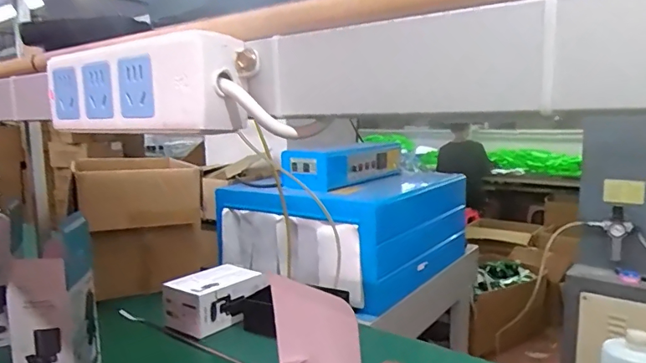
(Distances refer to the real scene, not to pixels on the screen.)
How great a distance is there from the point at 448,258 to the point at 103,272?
1.431 metres

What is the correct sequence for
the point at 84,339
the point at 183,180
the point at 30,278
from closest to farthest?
the point at 30,278 → the point at 84,339 → the point at 183,180

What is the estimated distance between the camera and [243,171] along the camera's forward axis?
2276 millimetres

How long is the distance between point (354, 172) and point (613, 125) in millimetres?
1015

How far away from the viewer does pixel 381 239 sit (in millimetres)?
1643

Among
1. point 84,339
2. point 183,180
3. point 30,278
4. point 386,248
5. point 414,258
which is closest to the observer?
point 30,278

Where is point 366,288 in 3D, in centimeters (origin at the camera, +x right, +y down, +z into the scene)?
(15.1, 36.9, 163.0)

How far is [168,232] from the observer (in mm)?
1575

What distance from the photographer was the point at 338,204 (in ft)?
5.452

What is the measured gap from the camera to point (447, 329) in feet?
7.434

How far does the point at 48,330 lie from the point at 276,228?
96.4 cm

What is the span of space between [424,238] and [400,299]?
0.961ft

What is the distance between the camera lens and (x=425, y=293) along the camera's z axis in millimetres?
1953

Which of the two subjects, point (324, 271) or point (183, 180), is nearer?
point (183, 180)

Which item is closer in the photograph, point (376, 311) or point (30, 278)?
point (30, 278)

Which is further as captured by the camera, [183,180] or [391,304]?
[391,304]

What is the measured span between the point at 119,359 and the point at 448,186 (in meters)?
1.500

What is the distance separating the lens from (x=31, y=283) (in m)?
0.911

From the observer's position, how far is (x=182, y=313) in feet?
4.096

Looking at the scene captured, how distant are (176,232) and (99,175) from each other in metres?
0.344

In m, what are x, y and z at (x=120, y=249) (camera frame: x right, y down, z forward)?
(-0.618, 0.209, 1.452)

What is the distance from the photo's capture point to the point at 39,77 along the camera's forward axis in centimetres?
40.7

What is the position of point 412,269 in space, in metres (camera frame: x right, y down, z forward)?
(0.352, 0.345, 1.856)
